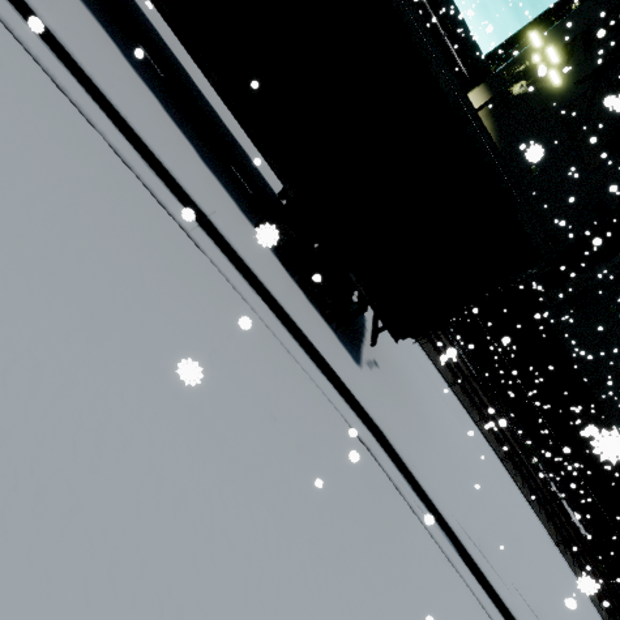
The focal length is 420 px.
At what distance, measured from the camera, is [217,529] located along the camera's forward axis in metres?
3.40

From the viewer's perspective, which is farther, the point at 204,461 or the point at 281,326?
the point at 281,326

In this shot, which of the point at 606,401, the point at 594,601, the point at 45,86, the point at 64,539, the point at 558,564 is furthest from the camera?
the point at 606,401

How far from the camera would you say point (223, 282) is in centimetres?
597

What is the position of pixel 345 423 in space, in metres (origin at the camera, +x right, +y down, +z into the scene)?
(0.56, 1.88, 6.74)

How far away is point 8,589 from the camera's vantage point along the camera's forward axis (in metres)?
2.01

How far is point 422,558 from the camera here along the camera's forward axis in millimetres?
6325

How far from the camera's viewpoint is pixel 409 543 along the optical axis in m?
6.22

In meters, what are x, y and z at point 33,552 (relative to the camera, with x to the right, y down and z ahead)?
(-1.61, 1.41, 2.20)

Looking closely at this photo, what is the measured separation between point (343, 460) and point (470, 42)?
111 ft

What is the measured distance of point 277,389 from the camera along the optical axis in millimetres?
5549

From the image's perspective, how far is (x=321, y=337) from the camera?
285 inches

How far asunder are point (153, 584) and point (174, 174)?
16.6 feet

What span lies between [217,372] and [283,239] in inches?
143

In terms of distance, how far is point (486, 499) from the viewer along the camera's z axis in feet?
34.5

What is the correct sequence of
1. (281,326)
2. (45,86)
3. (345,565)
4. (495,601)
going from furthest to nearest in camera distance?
1. (495,601)
2. (281,326)
3. (45,86)
4. (345,565)

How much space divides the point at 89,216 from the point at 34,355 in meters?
1.95

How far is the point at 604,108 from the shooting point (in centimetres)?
2374

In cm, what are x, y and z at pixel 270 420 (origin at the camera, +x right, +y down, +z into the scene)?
(-49, 137, 497)

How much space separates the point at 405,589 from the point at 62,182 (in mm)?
6462

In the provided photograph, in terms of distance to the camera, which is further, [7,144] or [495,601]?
[495,601]

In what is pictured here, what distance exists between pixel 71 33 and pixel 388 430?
7.62 meters

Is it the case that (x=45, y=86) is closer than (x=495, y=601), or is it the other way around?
(x=45, y=86)
